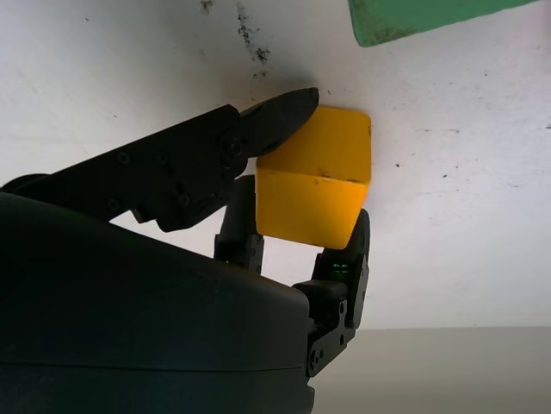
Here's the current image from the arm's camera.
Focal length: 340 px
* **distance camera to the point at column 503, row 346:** 59 cm
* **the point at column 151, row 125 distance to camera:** 18 cm
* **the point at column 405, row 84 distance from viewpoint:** 15 cm
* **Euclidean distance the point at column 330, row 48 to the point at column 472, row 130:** 9 cm
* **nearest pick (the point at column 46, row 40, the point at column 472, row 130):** the point at column 46, row 40
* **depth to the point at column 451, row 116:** 17 cm
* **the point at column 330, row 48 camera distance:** 14 cm
